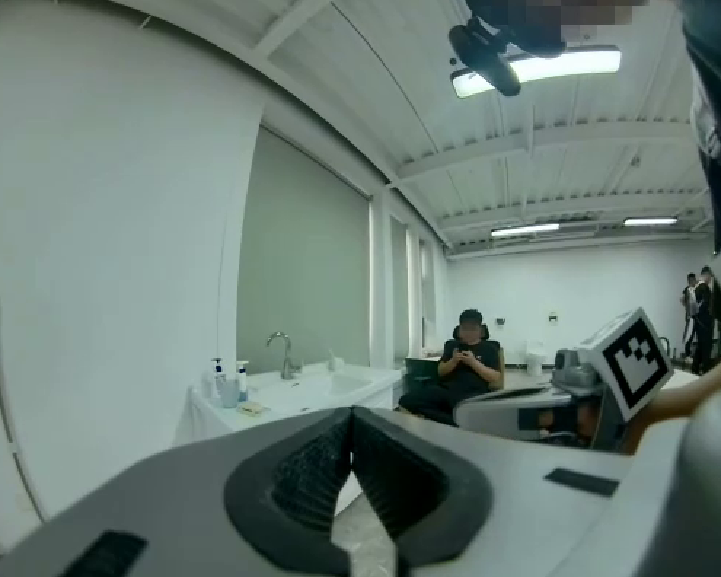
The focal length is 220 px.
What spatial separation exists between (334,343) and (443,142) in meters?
2.281

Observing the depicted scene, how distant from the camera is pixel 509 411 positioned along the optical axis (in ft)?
0.482

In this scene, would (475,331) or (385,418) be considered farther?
(475,331)

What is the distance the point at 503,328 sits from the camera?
4.026m

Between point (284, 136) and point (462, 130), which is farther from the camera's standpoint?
point (462, 130)

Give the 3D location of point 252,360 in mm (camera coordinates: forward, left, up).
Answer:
(1200, 648, -432)

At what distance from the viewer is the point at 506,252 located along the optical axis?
160.26 inches

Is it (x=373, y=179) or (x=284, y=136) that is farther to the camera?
(x=373, y=179)

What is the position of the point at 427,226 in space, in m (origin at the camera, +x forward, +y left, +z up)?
(3.819, -1.197, 1.113)

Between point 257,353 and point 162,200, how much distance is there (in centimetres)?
96.4

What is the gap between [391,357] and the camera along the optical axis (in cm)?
227.7

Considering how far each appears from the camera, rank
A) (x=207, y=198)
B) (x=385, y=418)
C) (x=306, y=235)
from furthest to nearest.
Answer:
(x=306, y=235) → (x=207, y=198) → (x=385, y=418)

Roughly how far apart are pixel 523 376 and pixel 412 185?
3851 mm

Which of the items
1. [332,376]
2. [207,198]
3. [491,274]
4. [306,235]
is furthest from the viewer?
[491,274]

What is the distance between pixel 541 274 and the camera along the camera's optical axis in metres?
3.760

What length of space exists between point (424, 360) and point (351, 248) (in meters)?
1.423

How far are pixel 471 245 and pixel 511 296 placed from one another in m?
1.355

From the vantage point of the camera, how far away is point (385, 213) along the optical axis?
8.116 ft

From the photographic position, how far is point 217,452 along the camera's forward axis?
0.057 metres

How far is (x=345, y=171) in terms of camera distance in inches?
81.23

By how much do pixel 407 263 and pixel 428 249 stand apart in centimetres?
94.2

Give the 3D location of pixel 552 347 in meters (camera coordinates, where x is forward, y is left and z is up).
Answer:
(3.467, -3.772, -1.100)

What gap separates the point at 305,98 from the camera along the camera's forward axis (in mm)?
1323
